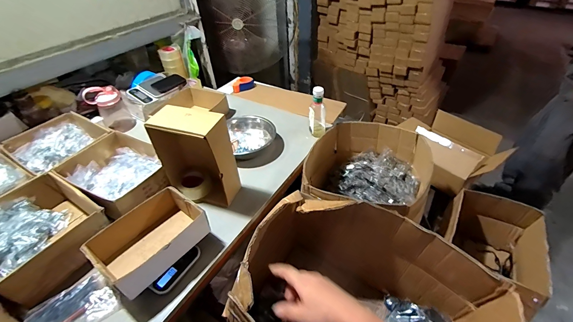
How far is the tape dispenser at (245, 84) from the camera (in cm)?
170.8
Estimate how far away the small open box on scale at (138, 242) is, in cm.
74.9
